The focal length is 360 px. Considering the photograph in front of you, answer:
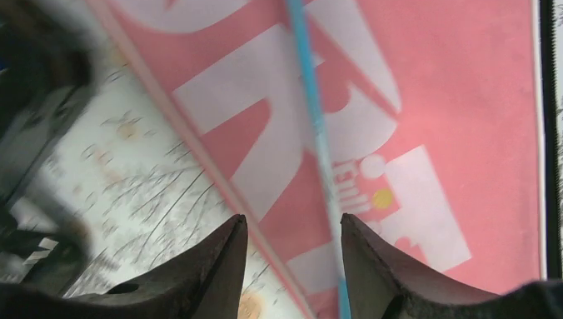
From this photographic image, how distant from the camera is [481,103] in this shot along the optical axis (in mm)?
178

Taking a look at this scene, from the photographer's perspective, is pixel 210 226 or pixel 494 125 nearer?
pixel 494 125

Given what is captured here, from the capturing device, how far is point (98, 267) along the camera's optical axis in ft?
0.798

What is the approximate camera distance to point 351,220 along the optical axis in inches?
5.26

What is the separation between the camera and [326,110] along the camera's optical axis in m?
0.186

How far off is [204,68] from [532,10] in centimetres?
16.0

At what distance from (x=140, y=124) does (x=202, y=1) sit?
3.13 inches

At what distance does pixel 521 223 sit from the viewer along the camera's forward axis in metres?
0.197

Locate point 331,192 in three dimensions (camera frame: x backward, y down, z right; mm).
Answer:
(-198, 18, 28)

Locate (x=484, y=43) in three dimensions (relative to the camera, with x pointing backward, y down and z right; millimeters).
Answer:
(-170, -55, 97)

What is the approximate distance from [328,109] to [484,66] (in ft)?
0.256

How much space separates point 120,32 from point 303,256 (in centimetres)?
15.5

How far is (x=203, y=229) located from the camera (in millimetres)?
228

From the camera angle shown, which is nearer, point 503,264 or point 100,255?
point 503,264

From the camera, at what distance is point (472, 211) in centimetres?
19.7

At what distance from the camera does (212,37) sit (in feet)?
0.595

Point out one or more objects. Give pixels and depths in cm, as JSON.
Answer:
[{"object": "pink cover", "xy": [455, 99], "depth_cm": 17.8}, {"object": "light-blue racket", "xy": [315, 117], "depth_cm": 18.7}]
